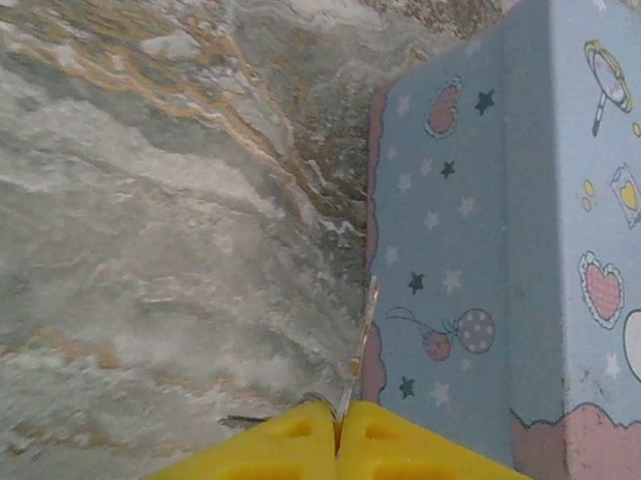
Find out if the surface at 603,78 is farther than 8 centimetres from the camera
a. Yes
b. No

a. Yes

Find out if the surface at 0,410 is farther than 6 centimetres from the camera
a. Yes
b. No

a. Yes

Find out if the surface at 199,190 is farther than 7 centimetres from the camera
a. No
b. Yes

b. Yes

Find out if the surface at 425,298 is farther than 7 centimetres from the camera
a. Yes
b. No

a. Yes

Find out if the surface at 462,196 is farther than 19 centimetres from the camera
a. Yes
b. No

b. No

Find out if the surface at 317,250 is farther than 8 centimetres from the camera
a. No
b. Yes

b. Yes

